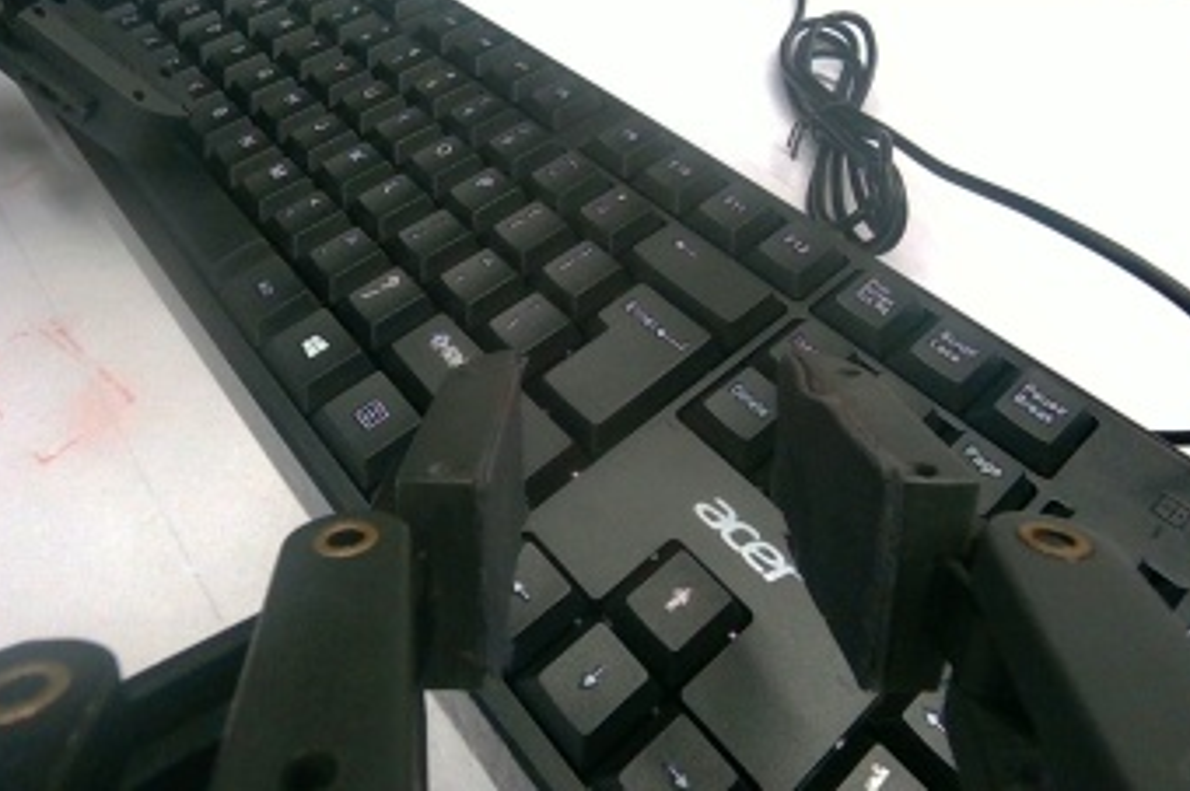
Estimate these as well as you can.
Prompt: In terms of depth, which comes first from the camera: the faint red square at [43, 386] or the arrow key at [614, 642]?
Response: The arrow key is nearer the lens.

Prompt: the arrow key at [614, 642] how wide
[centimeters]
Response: Close to 1.7 cm.

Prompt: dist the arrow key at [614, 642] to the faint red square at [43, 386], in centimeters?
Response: Estimated: 15.5 cm.

